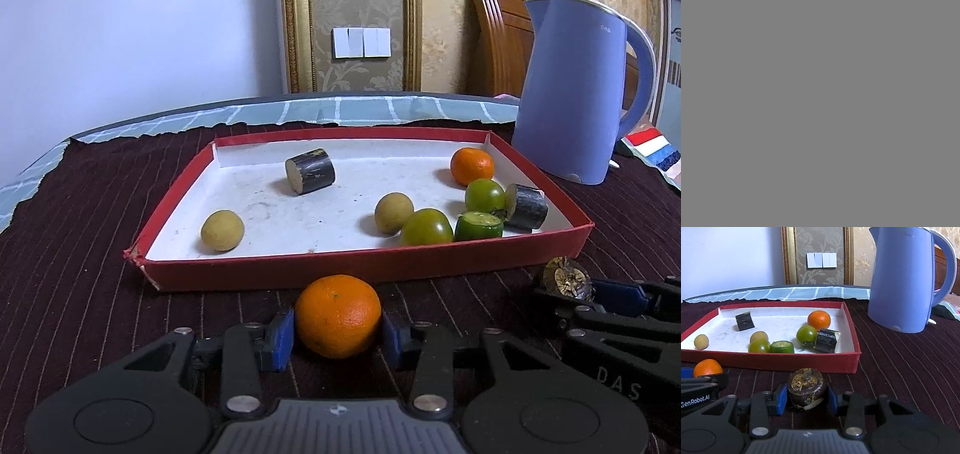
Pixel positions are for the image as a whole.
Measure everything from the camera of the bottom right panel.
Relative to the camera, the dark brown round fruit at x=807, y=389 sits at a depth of 5.0 in.
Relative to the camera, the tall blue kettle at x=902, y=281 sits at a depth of 10.4 in.
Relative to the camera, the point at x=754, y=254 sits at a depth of 32.2 in.
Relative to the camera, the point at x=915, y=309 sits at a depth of 10.9 in.
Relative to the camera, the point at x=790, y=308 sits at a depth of 13.7 in.
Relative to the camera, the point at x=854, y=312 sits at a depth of 14.7 in.
